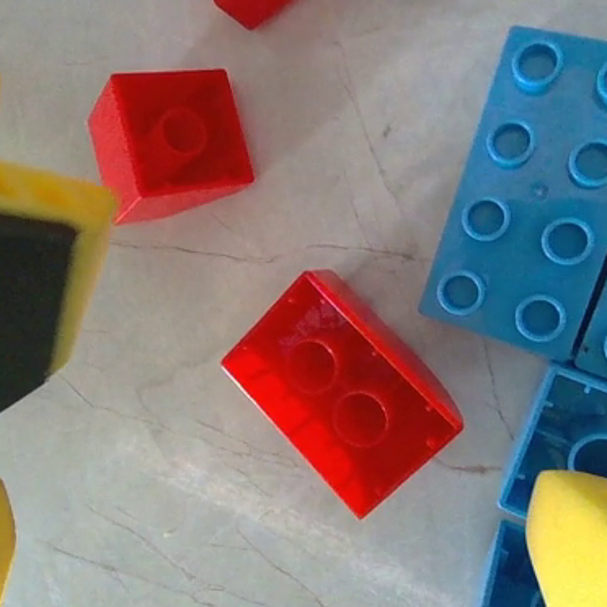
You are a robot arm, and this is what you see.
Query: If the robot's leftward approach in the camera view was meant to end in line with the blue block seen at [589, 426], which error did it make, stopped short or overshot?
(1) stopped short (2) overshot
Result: 2
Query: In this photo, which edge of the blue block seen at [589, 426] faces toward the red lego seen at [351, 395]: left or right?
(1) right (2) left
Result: 2
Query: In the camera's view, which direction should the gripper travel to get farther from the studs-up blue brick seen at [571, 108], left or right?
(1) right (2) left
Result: 2
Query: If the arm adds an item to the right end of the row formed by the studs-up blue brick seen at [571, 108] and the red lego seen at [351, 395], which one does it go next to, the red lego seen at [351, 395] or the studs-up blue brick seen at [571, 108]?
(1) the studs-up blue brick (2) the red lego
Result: 1
